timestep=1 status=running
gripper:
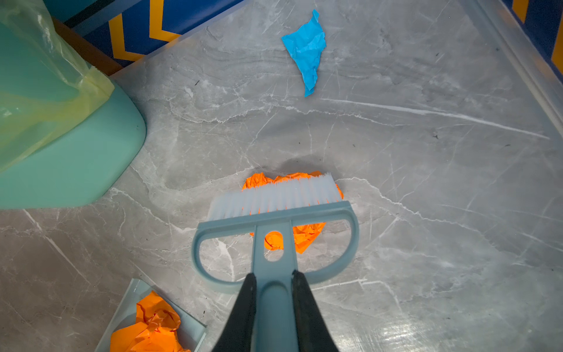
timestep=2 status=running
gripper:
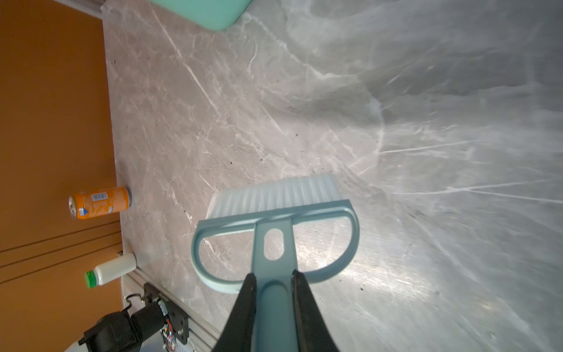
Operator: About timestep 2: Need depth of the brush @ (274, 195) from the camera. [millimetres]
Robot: Roughly 140 millimeters.
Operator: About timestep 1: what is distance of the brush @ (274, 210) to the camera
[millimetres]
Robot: Roughly 127 millimeters.
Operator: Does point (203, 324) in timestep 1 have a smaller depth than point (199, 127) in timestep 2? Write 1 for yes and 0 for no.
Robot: 1
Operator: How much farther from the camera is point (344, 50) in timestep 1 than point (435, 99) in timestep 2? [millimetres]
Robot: 99 millimeters.
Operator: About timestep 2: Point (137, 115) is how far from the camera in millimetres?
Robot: Roughly 496 millimeters.
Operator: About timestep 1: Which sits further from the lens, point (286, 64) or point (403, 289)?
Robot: Point (286, 64).
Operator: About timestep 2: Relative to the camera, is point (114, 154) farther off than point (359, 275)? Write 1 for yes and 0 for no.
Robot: 1
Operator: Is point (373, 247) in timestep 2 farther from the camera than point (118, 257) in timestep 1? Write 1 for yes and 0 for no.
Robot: 0
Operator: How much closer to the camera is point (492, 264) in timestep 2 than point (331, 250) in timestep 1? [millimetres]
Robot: 71 millimeters.
